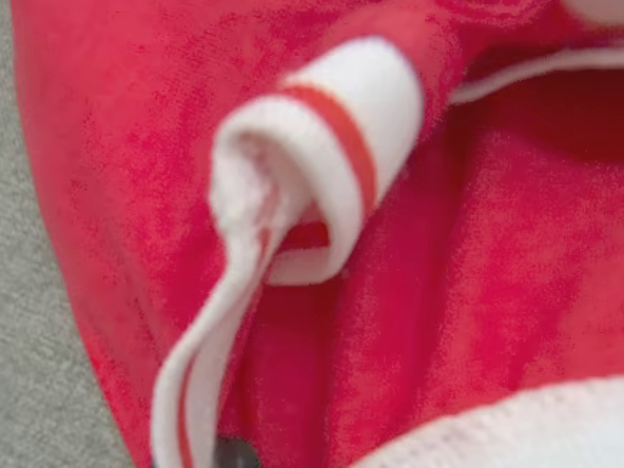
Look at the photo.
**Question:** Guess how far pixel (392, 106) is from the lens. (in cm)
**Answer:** The depth is 8.2 centimetres.

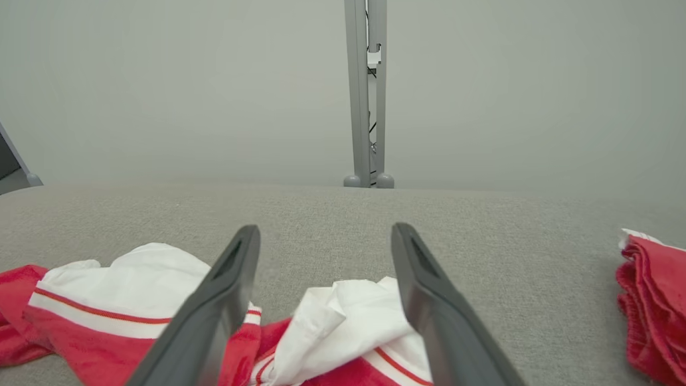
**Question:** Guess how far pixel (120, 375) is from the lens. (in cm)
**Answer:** The depth is 17.4 centimetres.

